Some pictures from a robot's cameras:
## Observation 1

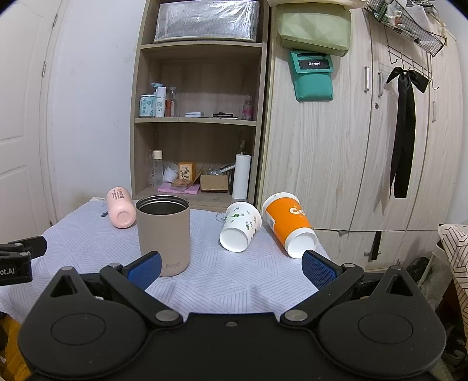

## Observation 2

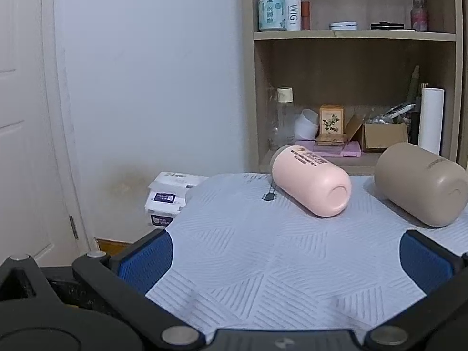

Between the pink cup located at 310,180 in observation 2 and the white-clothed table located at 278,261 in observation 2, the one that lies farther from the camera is the pink cup.
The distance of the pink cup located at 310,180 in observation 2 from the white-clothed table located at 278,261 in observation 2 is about 11 cm.
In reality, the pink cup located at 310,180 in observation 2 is 6 cm wide.
